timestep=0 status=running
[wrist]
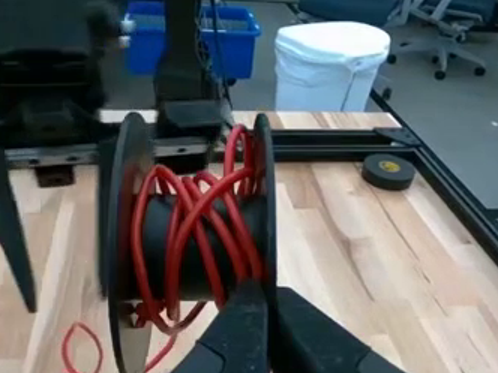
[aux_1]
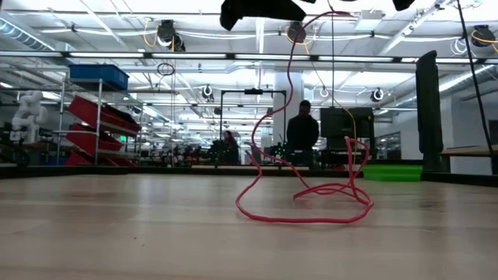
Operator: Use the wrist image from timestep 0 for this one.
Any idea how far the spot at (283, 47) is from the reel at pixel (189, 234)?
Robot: Around 180.8 centimeters, point to point.
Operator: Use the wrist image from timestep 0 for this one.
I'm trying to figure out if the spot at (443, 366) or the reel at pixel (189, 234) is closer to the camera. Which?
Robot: Should be the reel at pixel (189, 234).
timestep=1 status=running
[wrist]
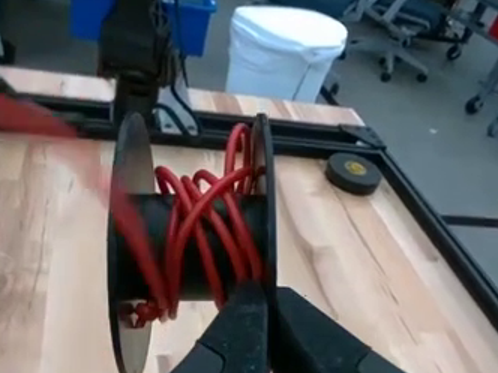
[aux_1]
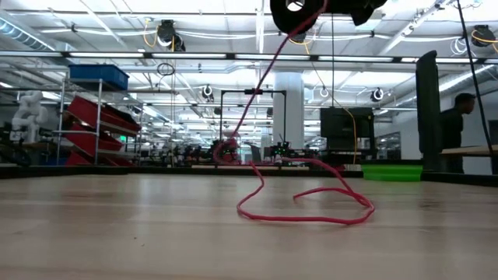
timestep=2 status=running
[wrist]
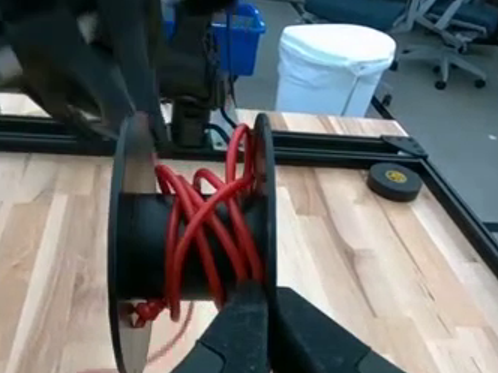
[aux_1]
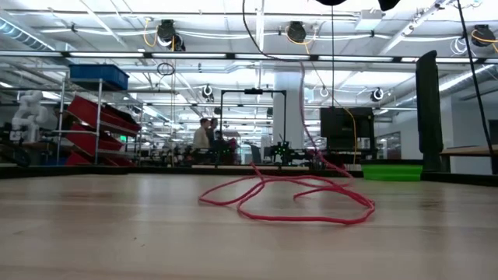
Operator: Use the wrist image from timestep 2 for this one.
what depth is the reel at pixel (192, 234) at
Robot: Around 11.8 centimeters.
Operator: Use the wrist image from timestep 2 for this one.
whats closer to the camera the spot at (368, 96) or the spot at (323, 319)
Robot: The spot at (323, 319), it seems.
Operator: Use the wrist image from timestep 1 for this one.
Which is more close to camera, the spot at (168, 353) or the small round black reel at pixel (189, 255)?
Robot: The small round black reel at pixel (189, 255) is closer.
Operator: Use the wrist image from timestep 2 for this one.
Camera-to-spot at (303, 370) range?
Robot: It's roughly 7.4 centimeters from the lens.
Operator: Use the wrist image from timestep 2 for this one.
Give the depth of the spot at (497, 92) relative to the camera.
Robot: 355.2 centimeters or so.
